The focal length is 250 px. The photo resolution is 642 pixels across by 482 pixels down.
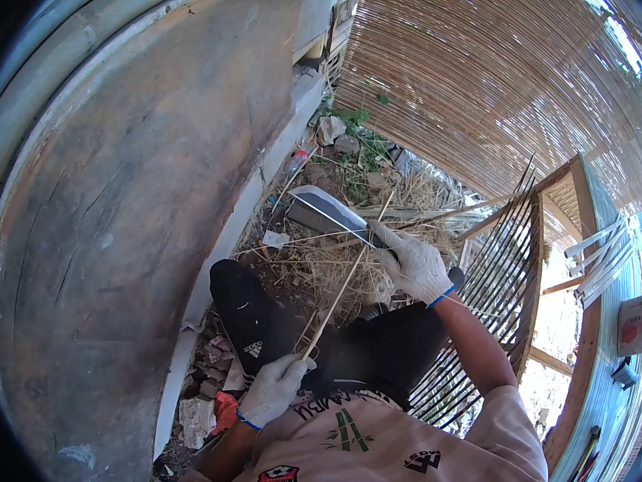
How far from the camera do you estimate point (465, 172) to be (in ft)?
3.785

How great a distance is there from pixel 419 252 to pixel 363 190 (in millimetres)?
810

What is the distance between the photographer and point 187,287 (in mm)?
617

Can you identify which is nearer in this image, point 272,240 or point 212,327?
point 212,327

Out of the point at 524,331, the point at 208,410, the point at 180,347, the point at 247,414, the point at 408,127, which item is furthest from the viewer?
the point at 408,127

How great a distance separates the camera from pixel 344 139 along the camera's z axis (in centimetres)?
117.0

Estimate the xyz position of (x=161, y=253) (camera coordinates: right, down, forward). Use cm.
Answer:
(-34.1, 2.7, 44.7)

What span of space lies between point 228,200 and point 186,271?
250mm

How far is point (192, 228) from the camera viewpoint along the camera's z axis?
1.827 feet

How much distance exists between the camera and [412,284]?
1.293ft

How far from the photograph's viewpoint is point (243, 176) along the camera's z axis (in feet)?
2.497

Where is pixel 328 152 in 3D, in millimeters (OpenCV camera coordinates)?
(35, -433, 1154)

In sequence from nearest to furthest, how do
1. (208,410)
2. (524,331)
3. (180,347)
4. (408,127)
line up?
(524,331) < (180,347) < (208,410) < (408,127)

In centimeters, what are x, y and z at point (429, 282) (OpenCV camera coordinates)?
(18.2, 7.0, 38.4)

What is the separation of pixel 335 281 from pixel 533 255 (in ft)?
2.432

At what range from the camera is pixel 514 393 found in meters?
0.239

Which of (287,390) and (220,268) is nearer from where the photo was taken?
(287,390)

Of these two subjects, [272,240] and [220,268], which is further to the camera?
[272,240]

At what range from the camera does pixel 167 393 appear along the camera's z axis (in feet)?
1.860

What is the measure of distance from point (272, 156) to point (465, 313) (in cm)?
81.8

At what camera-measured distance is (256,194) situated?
36.12 inches

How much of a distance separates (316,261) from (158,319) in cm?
65.2

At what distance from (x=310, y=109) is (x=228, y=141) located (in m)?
0.654
